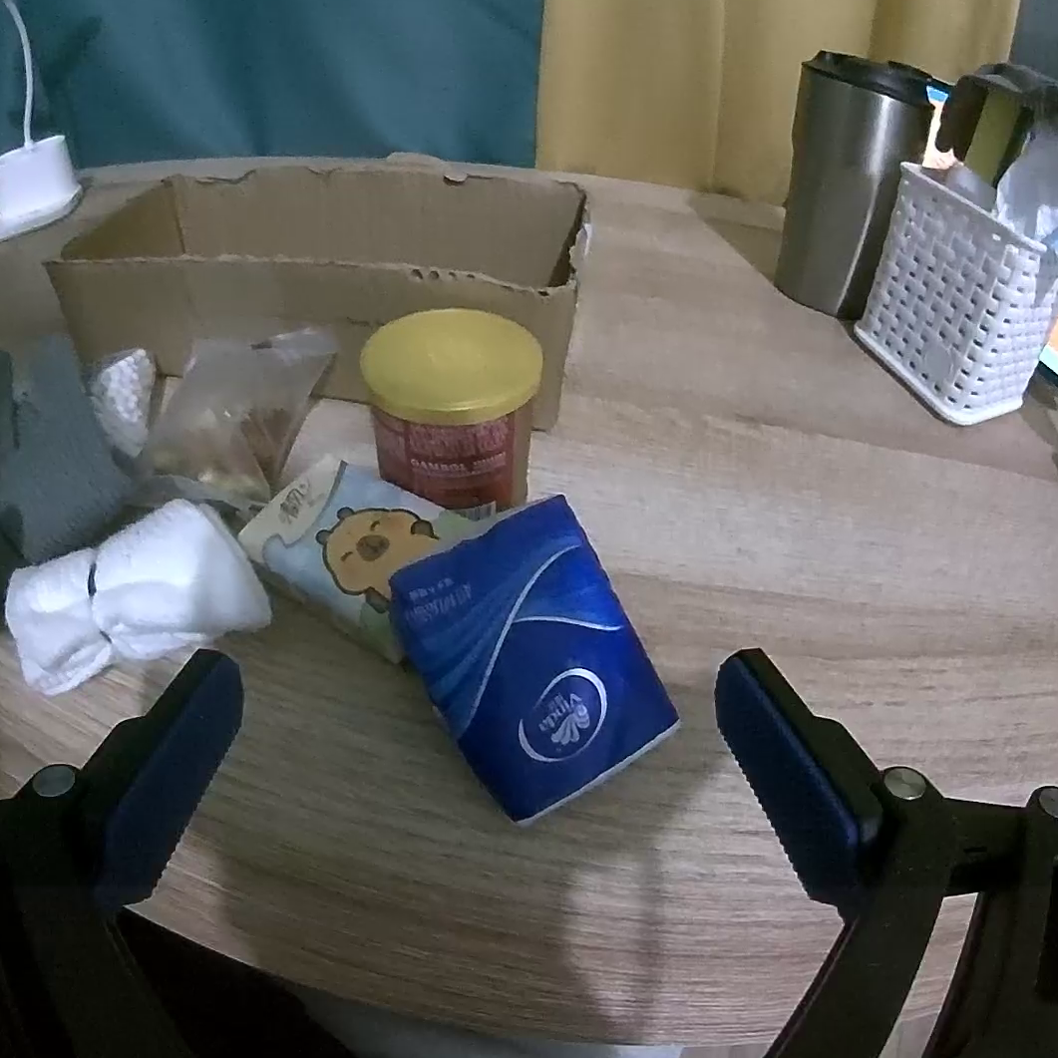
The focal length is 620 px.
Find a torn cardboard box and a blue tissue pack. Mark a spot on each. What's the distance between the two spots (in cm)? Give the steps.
Torn cardboard box: pixel (267, 218), depth ≈ 33.2 cm
Blue tissue pack: pixel (512, 624), depth ≈ 15.3 cm
Difference in the image plane ≈ 23.7 cm
Depth difference = 33.2 - 15.3 = 17.9 cm
Distance = sqrt(difference in the image plane^2 + depth difference^2) = sqrt(23.7^2 + 17.9^2) = 29.7 cm
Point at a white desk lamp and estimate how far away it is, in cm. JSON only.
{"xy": [35, 182], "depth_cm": 44.0}
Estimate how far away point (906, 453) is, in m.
0.255
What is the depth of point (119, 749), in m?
0.070
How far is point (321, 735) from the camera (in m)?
0.163
